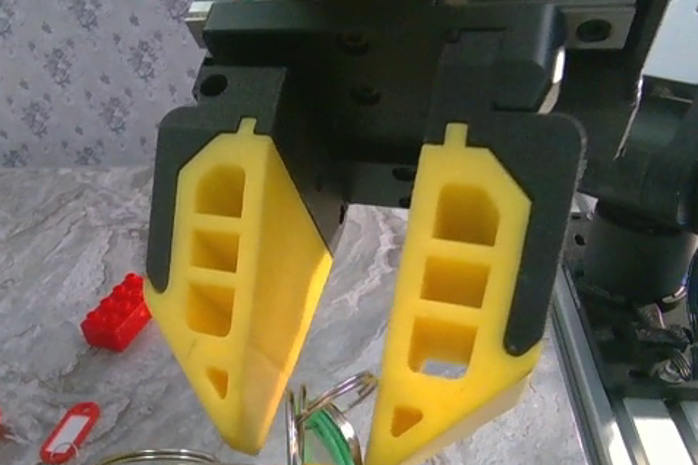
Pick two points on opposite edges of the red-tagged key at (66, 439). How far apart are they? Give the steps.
True size: about 4.5 cm
Edges: (49, 462), (94, 403)
Size in pixels = sqrt((94 - 49)^2 + (462 - 403)^2) = 74 px
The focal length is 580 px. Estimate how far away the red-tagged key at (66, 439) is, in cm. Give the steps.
Distance = focal length * true size / size in pixels = 580 * 4.5 / 74 = 35.3 cm
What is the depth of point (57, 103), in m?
0.746
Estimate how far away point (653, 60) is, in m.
0.309
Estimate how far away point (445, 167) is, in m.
0.099
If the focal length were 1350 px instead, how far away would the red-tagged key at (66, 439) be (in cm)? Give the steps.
Distance = focal length * true size / size in pixels = 1350 * 4.5 / 74 = 82.1 cm
